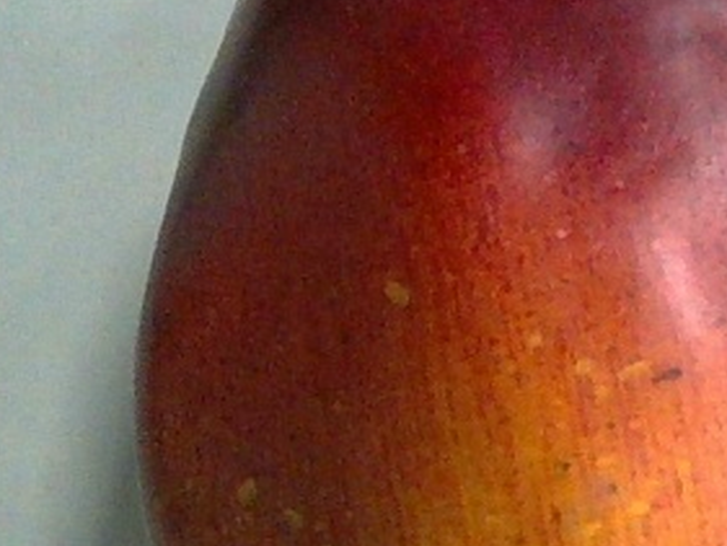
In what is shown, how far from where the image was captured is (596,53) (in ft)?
0.202

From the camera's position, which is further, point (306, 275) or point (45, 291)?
point (45, 291)

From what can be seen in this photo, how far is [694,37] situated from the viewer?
0.062m

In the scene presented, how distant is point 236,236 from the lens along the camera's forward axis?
67 millimetres

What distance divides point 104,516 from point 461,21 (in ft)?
0.296

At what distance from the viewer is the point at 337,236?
62 mm

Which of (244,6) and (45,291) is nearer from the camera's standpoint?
(244,6)

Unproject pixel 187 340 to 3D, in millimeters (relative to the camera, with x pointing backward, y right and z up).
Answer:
(-68, -11, -4)

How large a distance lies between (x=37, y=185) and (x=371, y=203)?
94 mm

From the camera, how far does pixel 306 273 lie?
0.206 feet

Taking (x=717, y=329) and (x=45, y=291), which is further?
(x=45, y=291)

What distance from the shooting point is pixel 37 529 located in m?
0.133

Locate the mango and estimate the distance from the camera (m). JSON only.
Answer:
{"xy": [606, 402], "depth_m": 0.055}

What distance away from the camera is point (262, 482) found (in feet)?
0.205

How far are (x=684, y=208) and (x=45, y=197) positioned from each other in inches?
4.13

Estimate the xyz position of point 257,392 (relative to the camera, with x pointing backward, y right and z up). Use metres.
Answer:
(-0.063, -0.006, -0.007)

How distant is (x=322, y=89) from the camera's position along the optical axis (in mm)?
66

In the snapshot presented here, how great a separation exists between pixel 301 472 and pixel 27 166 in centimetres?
9.7
